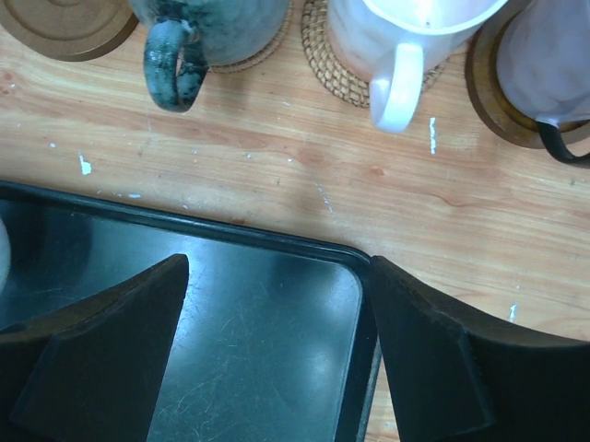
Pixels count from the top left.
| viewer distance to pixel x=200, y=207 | 26.1 cm |
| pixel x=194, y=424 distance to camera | 26.5 cm |
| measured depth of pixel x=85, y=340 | 7.7 cm |
